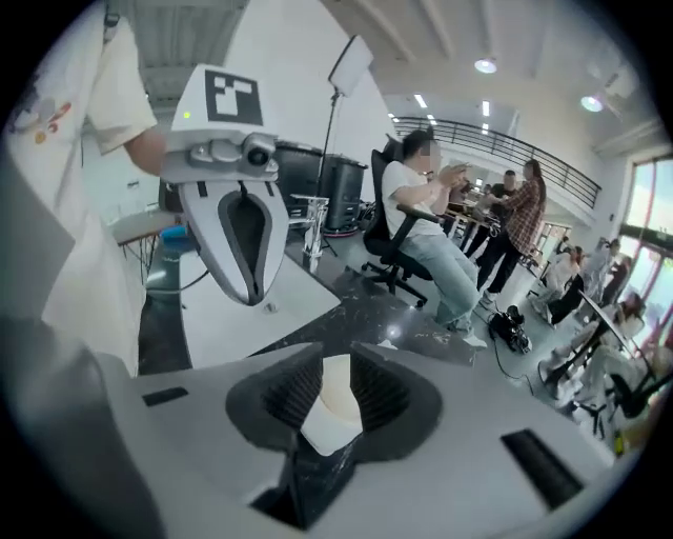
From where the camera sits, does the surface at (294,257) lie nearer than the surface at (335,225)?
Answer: yes
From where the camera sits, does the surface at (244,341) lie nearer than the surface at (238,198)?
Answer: no
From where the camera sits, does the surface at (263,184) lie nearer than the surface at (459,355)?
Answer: yes
